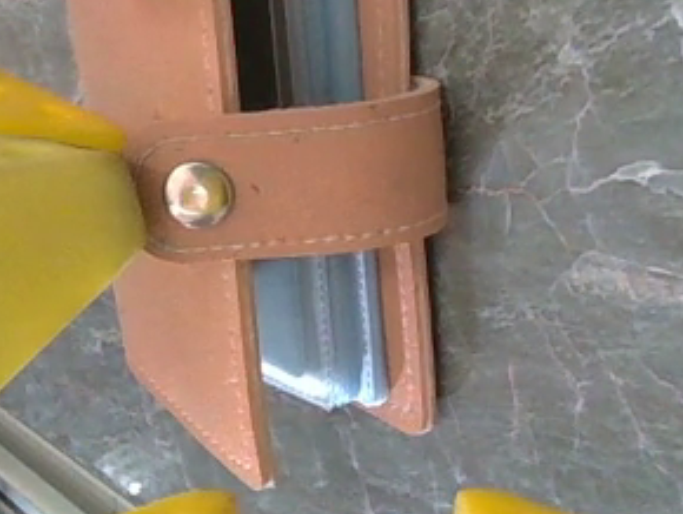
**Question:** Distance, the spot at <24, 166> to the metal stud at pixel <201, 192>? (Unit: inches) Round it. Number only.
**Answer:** 1

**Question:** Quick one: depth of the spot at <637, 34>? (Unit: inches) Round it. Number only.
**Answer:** 4

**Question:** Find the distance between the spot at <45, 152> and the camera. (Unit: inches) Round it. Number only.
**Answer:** 5

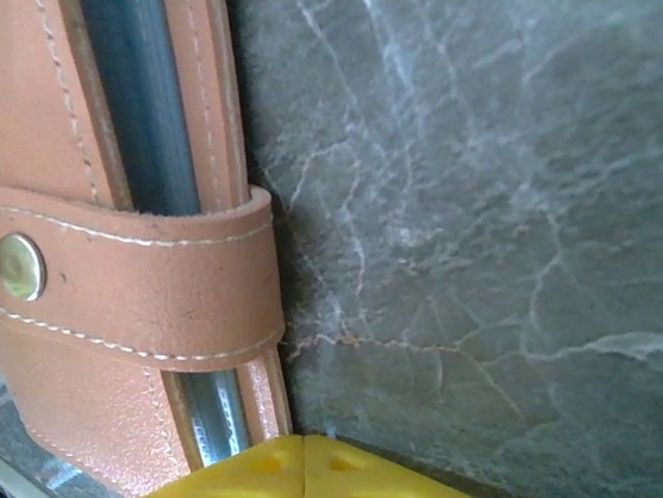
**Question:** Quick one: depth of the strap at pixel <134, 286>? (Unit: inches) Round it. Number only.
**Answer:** 3

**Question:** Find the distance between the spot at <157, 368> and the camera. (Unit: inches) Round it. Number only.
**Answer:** 3

